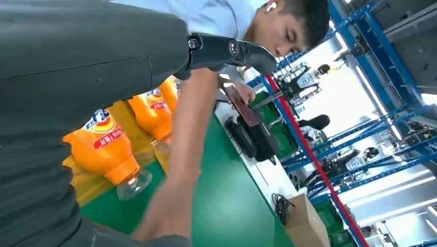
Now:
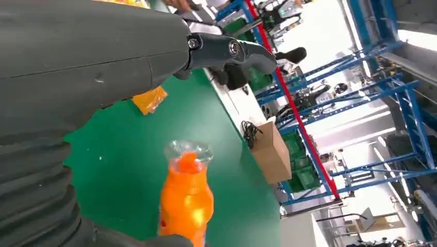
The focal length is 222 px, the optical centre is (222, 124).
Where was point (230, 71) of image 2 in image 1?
[257, 144]
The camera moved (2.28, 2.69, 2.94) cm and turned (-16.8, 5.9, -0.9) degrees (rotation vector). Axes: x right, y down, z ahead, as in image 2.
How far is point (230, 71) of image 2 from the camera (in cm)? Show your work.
Same point in image 1: (257, 144)
Lens distortion: small
Corrected for the turn = (257, 144) rotated by (16.8, -5.9, 0.9) degrees = (234, 79)
Shift in y = 79 - 71 = 8 px, too small to triangulate
Estimated depth: about 95.6 cm
